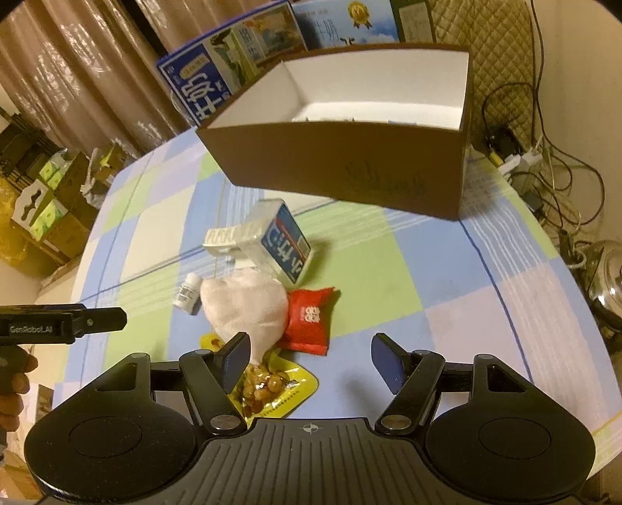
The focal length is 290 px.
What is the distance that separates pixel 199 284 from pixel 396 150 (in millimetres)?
231

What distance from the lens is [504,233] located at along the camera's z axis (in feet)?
0.72

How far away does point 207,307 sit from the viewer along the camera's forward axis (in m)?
0.20

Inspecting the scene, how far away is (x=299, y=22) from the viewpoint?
381mm

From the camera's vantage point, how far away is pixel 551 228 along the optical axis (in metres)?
0.45

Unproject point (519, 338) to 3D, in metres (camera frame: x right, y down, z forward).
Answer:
(0.155, 0.051, 0.171)

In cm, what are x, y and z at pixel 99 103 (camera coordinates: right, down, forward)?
(-105.9, -83.4, 98.9)

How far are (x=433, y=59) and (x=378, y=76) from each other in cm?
8.8

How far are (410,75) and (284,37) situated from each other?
0.22 meters

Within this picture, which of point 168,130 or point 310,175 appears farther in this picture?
point 168,130

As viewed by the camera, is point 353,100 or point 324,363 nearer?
point 324,363

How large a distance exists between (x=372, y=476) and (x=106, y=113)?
1672 millimetres

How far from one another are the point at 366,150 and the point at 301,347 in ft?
0.55

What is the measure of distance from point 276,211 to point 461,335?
17.0cm

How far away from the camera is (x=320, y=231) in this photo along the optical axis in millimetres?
289

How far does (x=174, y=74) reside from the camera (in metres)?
0.34

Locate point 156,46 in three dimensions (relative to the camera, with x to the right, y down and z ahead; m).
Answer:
(-0.682, -0.985, 0.866)

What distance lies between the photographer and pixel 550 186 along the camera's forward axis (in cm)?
50.2

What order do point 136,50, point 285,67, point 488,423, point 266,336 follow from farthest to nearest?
point 136,50, point 285,67, point 266,336, point 488,423

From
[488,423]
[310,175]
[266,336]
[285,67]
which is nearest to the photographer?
[488,423]

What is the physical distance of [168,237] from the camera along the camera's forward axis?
0.38m

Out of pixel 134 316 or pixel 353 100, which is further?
pixel 353 100

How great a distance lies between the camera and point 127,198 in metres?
0.50
